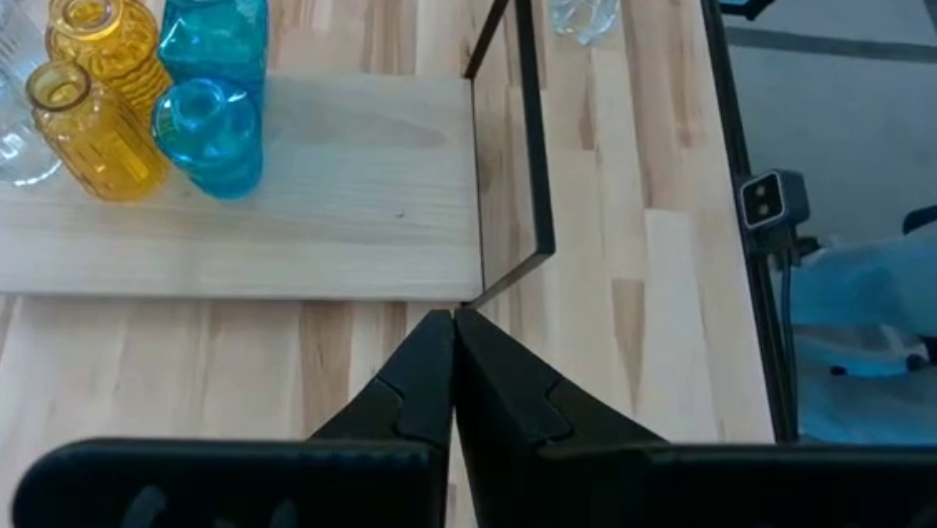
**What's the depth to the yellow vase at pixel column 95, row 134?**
33.7 cm

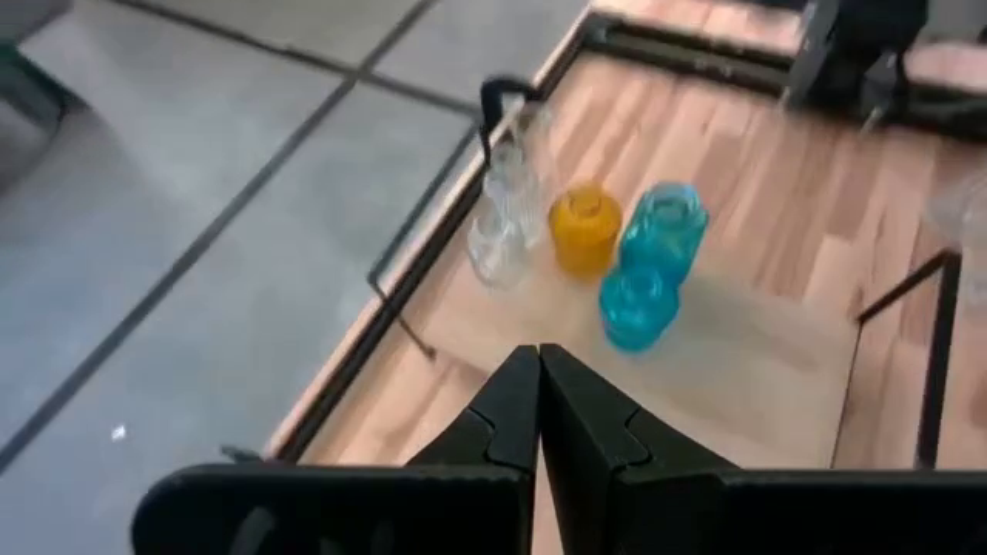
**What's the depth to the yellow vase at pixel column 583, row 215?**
47.7 cm

